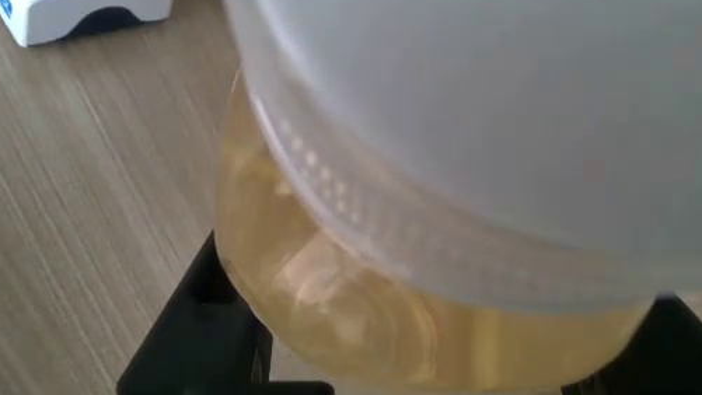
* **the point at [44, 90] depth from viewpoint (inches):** 12.4
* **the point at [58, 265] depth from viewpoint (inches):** 11.5
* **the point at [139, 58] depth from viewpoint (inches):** 14.1
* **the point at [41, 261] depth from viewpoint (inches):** 11.3
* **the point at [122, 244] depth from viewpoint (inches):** 12.4
